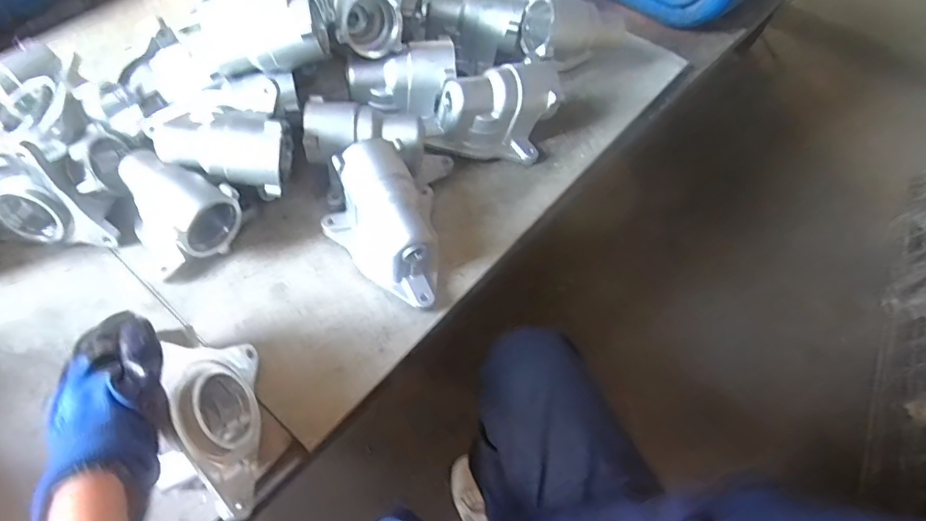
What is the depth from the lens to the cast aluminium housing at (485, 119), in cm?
65.6
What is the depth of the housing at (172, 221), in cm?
57.4
